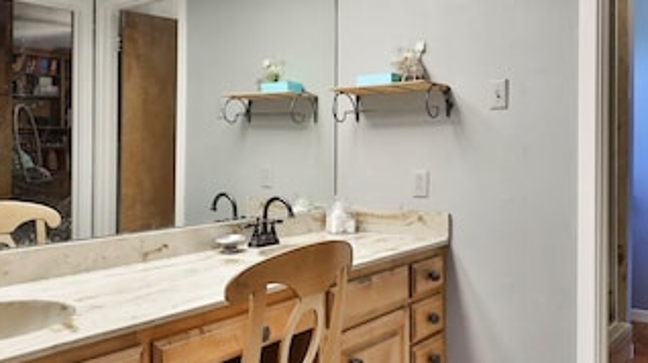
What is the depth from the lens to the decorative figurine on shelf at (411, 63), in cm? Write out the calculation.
Edge pixels: (418, 40), (418, 80)
Actual size parallel to the image plane ≈ 17.1 cm
Size in the image = 80 - 40 = 40 px
Focal length ≈ 620 px
Distance from the camera = focal length · actual size / size in the image = 620 · 17.1 / 40 = 265.1 cm
